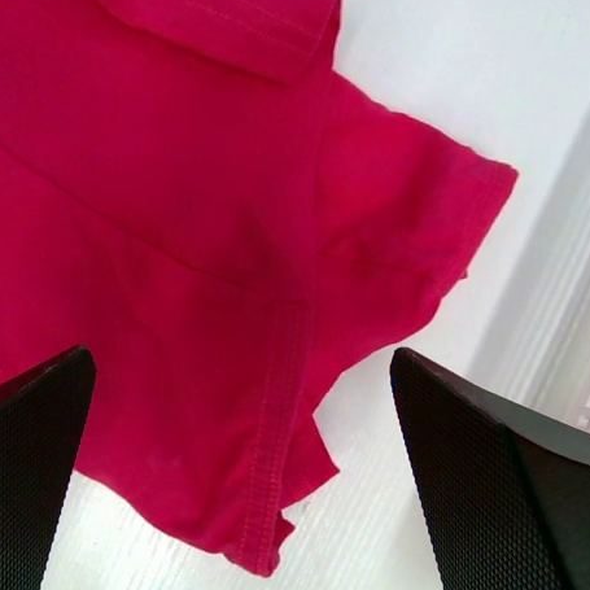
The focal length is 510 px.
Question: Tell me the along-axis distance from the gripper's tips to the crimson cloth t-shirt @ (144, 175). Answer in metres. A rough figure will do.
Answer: 0.08

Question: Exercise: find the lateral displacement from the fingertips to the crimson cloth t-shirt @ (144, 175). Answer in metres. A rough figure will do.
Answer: 0.04 to the left

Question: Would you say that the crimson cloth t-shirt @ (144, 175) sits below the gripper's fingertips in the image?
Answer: no

